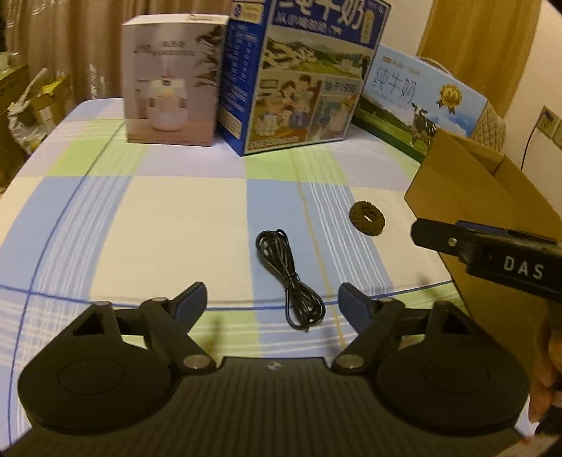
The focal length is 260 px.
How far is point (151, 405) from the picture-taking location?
41 millimetres

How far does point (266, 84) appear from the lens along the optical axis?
11.46 inches

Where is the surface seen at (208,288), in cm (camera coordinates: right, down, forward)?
(-5.5, 5.5, 21.1)

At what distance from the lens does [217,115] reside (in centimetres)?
37.0

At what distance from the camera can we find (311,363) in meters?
0.060

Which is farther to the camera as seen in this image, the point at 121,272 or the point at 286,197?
the point at 286,197

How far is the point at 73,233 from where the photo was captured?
0.211 m

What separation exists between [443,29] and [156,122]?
0.678 meters

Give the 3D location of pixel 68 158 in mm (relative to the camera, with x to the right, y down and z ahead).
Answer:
(-298, -94, 285)

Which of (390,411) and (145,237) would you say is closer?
(390,411)

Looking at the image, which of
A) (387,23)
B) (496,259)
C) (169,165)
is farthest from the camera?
(387,23)

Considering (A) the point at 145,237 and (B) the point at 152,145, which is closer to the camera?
(A) the point at 145,237

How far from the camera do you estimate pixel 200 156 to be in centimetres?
33.9

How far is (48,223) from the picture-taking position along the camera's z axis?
0.684 ft

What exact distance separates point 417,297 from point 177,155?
1.125 ft

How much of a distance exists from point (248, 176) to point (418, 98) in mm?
378

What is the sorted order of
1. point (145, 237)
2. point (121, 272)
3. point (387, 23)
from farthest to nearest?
point (387, 23) → point (145, 237) → point (121, 272)

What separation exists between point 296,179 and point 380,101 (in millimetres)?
305

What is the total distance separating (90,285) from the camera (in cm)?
18.2

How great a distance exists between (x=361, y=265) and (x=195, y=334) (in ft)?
0.576

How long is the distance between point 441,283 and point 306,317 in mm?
185

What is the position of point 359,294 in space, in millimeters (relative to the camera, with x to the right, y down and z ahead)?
(43, 36, 124)

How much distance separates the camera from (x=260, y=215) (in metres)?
0.283
